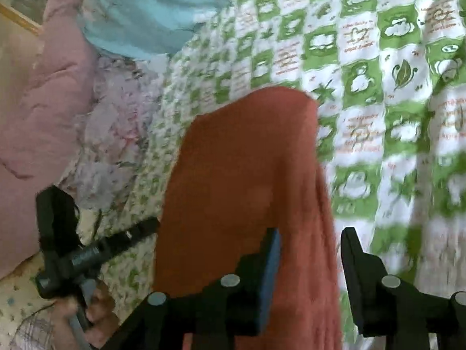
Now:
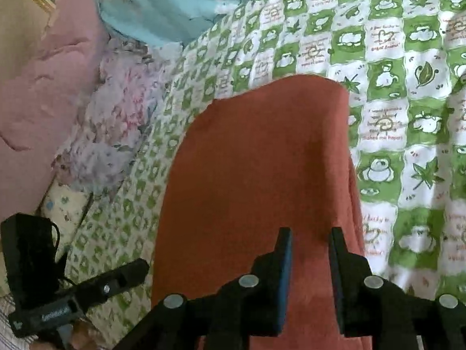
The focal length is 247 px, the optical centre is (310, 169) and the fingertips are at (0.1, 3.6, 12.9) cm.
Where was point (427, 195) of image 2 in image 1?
[404, 212]
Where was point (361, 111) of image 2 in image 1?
[337, 121]
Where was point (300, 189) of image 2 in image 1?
[273, 205]
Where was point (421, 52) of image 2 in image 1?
[398, 49]
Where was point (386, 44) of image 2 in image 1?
[360, 43]
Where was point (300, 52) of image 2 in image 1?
[274, 60]
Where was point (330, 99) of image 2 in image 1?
[297, 111]
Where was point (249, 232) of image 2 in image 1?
[232, 245]
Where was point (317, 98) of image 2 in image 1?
[284, 110]
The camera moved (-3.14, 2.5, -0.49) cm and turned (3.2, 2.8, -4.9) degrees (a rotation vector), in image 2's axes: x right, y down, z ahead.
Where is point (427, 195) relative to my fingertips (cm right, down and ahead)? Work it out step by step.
In image 1: (404, 212)
Lens distortion: too large to triangulate
Estimated depth ≈ 16.8 cm
Right of the camera ≈ 8.7 cm
Down from the camera ≈ 1.9 cm
From the fingertips = (right, down, depth) - fingertips = (8.7, 1.9, 16.8) - (0.1, 3.6, 12.9) = (8.6, -1.7, 3.9) cm
Would the fingertips close on that exact spot? no
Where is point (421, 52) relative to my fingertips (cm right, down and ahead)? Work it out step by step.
In image 1: (398, 49)
Lens distortion: too large to triangulate
Estimated depth ≈ 19.9 cm
Right of the camera ≈ 10.6 cm
Down from the camera ≈ -11.2 cm
From the fingertips = (right, down, depth) - fingertips = (10.6, -11.2, 19.9) - (0.1, 3.6, 12.9) = (10.5, -14.8, 7.0) cm
Would the fingertips close on that exact spot? no
